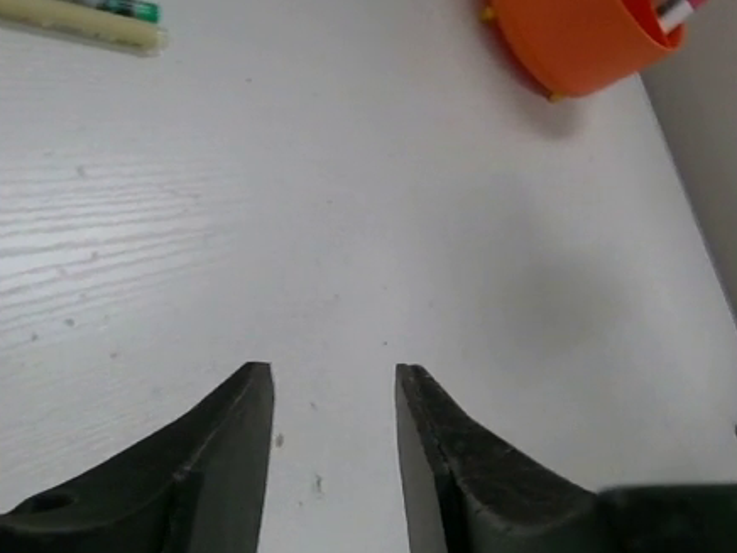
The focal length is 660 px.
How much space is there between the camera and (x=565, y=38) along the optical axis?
0.477 meters

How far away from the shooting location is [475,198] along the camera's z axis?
435 millimetres

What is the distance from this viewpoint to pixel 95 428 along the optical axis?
0.233 m

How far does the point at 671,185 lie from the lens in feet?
2.223

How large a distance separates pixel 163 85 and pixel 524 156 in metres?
0.285

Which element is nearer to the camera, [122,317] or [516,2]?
[122,317]

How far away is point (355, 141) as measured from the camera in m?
0.373

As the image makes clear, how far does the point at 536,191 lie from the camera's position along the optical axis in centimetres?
49.0

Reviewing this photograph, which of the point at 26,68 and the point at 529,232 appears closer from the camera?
the point at 26,68

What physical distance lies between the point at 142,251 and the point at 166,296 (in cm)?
2.1

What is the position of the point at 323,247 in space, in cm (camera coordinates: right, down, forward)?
(-2.3, -1.4, 33.3)

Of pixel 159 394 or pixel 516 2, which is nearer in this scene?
pixel 159 394

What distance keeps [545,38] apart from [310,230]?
0.264 m

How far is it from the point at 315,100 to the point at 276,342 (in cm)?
14.1

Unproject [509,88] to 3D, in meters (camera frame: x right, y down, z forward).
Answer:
(0.107, -0.142, 0.510)

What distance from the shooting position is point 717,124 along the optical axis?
28.61 inches

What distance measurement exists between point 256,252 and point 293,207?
0.036m

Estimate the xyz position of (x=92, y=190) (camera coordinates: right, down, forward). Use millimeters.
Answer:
(-109, -34, 260)

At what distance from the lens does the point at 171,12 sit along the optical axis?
314 mm

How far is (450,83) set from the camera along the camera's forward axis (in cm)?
45.7

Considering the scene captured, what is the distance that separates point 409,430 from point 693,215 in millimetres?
679

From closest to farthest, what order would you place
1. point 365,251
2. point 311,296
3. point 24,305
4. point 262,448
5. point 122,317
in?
1. point 262,448
2. point 24,305
3. point 122,317
4. point 311,296
5. point 365,251

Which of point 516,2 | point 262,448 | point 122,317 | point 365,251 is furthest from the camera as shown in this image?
point 516,2
